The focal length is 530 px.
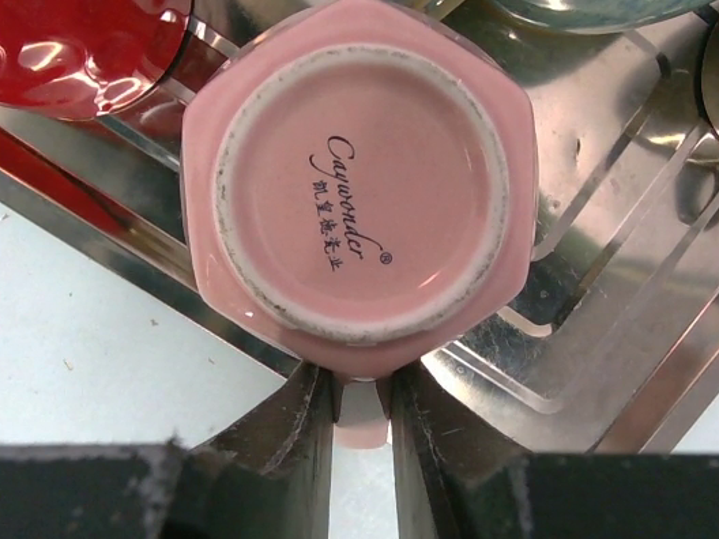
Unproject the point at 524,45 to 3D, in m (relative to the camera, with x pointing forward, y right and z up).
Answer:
(0.195, 0.060, 0.081)

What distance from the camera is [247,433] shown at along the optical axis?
0.084 metres

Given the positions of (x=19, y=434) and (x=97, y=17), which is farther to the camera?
(x=19, y=434)

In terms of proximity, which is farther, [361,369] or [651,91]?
[651,91]

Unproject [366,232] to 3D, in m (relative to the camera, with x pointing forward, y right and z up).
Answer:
(0.091, 0.001, 0.006)

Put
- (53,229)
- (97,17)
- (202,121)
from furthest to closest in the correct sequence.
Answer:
(53,229) → (97,17) → (202,121)

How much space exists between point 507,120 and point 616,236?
13.5cm

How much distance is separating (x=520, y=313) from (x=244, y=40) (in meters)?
0.144

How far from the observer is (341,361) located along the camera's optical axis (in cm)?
9.6

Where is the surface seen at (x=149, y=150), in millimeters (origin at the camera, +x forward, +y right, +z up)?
(195, -76, 43)

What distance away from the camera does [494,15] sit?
0.633ft

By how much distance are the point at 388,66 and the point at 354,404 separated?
0.073m

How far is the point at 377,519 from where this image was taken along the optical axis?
218 millimetres

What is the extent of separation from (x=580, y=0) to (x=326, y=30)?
9.0 centimetres

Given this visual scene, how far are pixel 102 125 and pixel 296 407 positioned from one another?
0.147m

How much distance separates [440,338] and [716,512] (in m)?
0.064

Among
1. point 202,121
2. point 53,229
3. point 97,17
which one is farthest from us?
point 53,229

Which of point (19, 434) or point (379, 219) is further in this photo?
point (19, 434)

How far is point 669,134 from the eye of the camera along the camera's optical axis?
0.199 metres

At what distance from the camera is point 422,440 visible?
0.081 meters

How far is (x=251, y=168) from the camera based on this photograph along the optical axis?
3.49 inches

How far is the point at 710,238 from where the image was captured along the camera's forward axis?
204mm

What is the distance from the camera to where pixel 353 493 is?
0.217 metres
